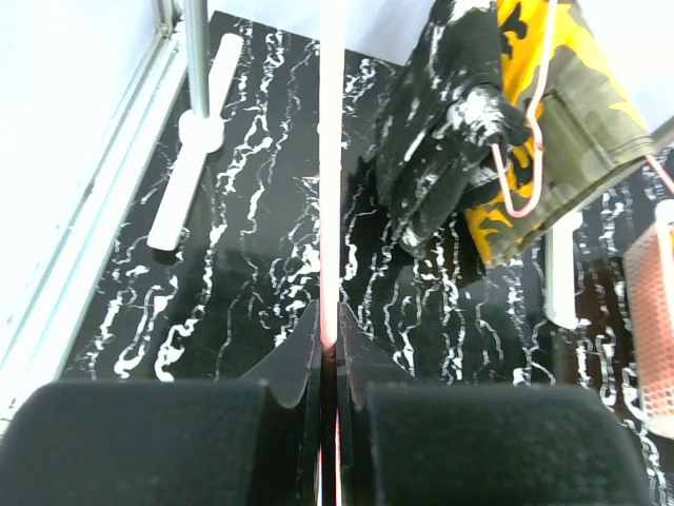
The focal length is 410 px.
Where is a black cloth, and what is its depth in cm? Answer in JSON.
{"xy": [445, 113], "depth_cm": 38.9}
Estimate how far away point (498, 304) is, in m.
0.572
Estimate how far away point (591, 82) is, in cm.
41.8
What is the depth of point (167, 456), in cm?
3.0
